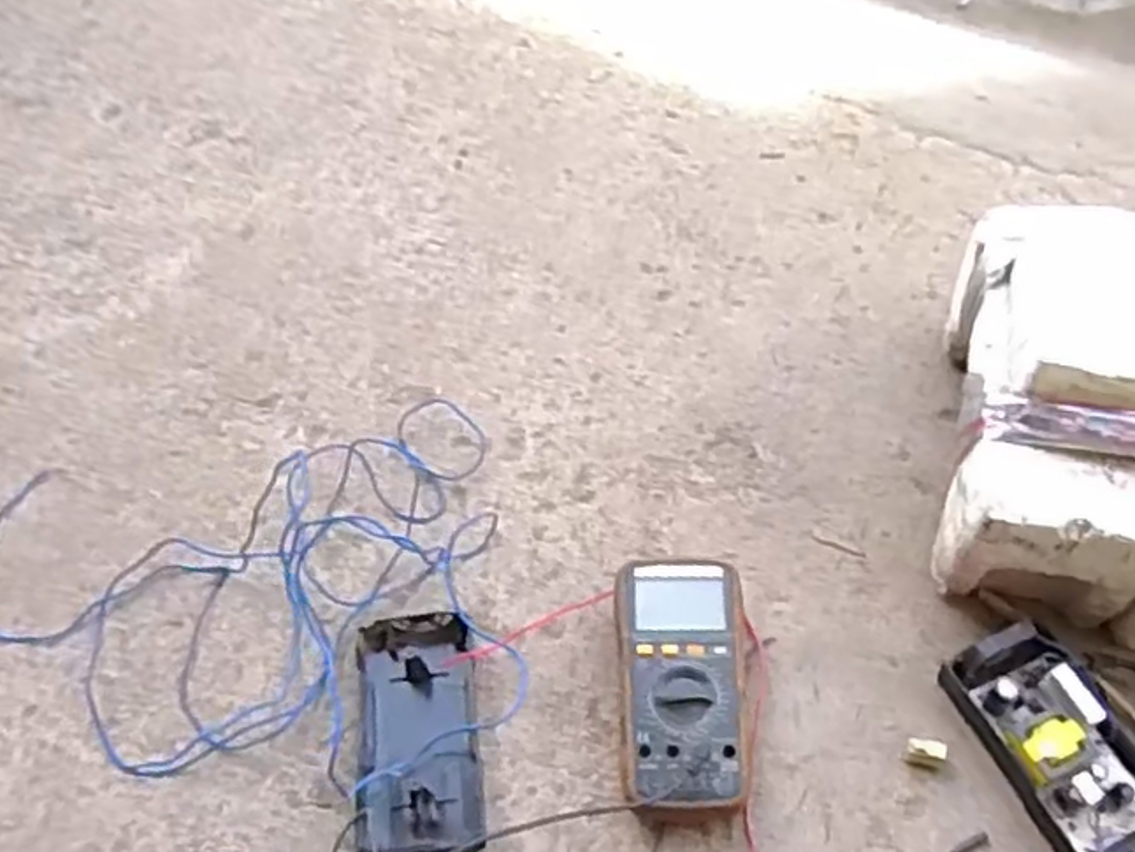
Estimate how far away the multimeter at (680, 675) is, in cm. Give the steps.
Opposite edges: (676, 560), (690, 819)
Real span ≈ 18.8 cm
Span in the image = √((690 − 676)² + (819 − 560)²) = 259 px
Focal length ≈ 1040 px
Depth = focal length × real span ÷ span in the image = 1040 × 18.8 ÷ 259 = 75.5 cm
